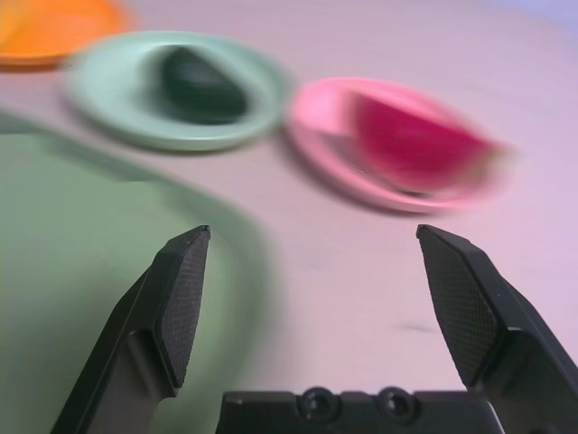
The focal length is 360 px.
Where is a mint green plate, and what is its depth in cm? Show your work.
Position in the image: (109, 81)
Opposite edges: (65, 91), (290, 91)
Apparent size = 290 − 65 = 225 px
True size ≈ 20.2 cm
Depth = focal length × true size / apparent size = 360 × 20.2 / 225 = 32.3 cm
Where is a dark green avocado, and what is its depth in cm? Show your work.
Position in the image: (205, 97)
Opposite edges: (159, 61), (235, 120)
Apparent size = √((235 − 159)² + (120 − 61)²) = 96 px
True size ≈ 7.4 cm
Depth = focal length × true size / apparent size = 360 × 7.4 / 96 = 27.8 cm
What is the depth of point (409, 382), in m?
0.196
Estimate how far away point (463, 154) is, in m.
0.316
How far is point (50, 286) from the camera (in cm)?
18.9
